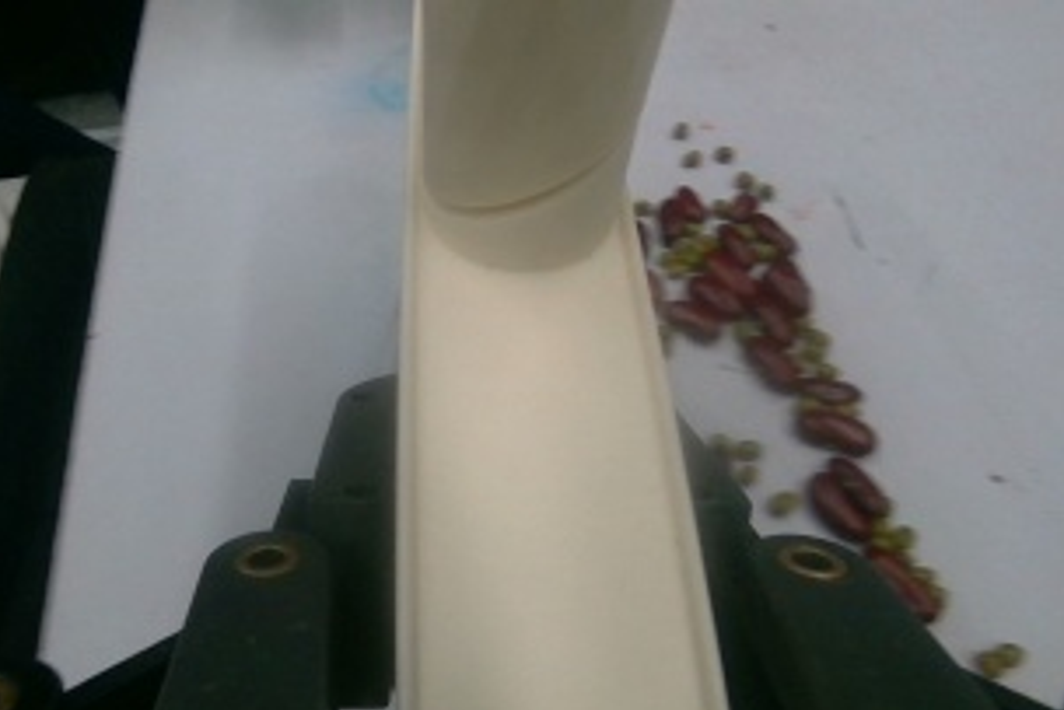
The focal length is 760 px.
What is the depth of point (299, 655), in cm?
6.0
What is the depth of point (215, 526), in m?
0.17
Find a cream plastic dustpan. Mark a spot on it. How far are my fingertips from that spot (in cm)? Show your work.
Where the fingertips would meet: pixel (496, 463), depth ≈ 11.2 cm
Cream plastic dustpan: pixel (558, 683), depth ≈ 6.8 cm
Forward = object depth - fingertip depth = 6.8 - 11.2 = -4.4 cm
Right of the fingertips ≈ 0.2 cm
Down from the fingertips ≈ 1.7 cm
Distance = √(forward² + right² + down²) = √((-4.4)² + 0.2² + 1.7²) = 4.7 cm
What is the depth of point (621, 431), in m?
0.08
